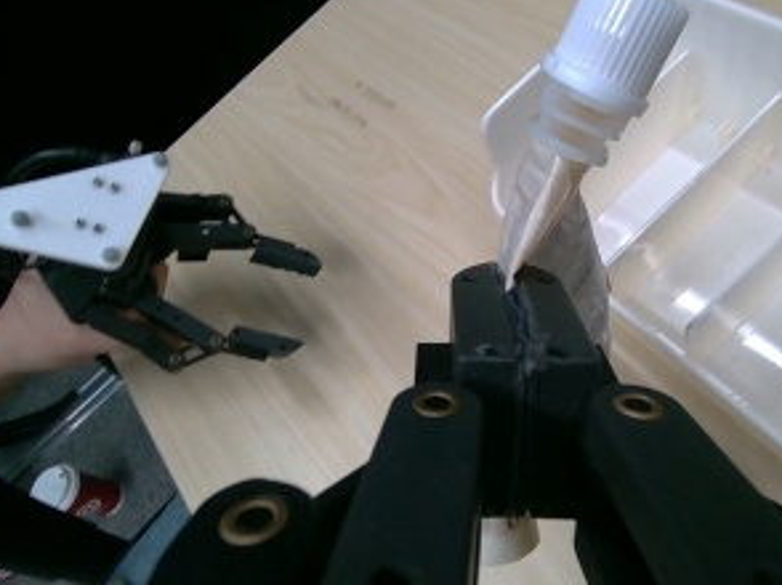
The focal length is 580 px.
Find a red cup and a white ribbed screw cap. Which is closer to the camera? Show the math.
Red cup: at (78, 493), depth ≈ 103.5 cm
White ribbed screw cap: at (607, 59), depth ≈ 8.6 cm
Depths: 8.6 < 103.5
Answer: white ribbed screw cap
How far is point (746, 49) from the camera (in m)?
0.28
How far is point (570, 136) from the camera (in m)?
0.09
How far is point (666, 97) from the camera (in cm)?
31.8
